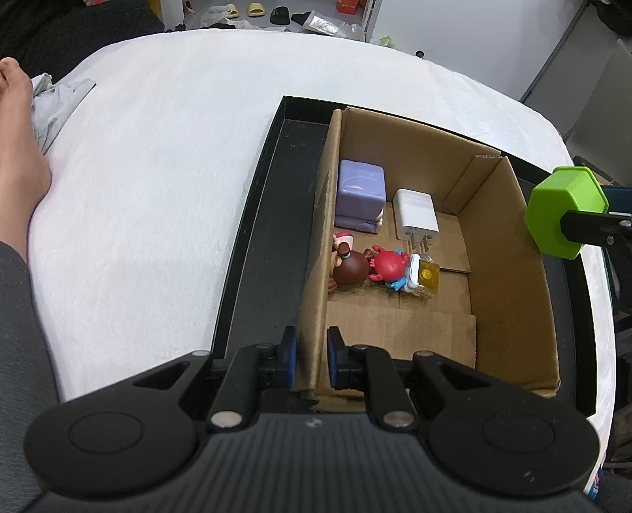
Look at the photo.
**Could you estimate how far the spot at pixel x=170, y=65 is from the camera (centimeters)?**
approximately 36.3 centimeters

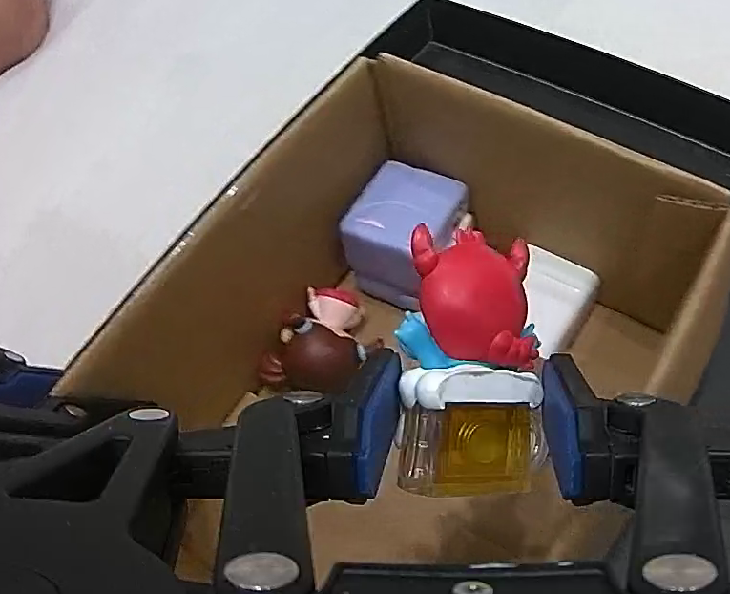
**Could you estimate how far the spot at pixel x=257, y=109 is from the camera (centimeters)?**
approximately 40.5 centimeters

